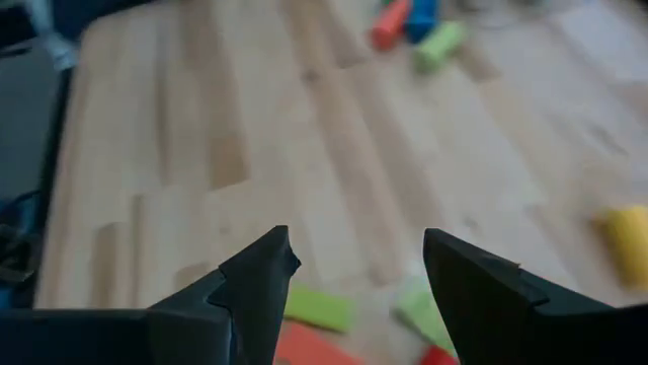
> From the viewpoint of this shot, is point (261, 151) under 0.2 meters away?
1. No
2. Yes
1. No
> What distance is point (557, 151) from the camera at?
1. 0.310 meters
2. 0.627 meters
1. 0.310 meters
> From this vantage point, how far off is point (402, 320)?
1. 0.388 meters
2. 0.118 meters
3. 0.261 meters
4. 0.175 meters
3. 0.261 meters
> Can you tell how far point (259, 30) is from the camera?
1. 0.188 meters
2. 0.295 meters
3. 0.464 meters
3. 0.464 meters
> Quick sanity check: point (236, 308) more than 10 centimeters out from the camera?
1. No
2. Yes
1. No
